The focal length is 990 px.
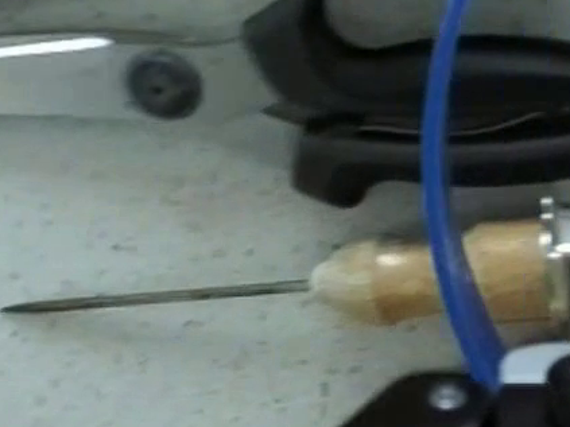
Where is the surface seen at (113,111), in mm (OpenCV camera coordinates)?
(-43, -27, 277)

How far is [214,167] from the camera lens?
0.950 feet

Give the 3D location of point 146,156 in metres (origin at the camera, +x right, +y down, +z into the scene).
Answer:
(-0.037, -0.016, 0.293)

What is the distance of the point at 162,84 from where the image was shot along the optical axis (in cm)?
26.8

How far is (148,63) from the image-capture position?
10.49 inches

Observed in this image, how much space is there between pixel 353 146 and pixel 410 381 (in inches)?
5.72

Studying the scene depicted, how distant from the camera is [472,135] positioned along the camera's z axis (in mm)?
253

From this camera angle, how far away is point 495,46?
0.244m

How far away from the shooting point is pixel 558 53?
0.240 metres

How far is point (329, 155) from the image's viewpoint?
0.868ft

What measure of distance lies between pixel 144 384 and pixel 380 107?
12.2 cm

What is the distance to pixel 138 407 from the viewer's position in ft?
1.055

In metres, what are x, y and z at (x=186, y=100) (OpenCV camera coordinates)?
(-0.024, -0.029, 0.269)

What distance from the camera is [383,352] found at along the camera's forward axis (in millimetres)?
298
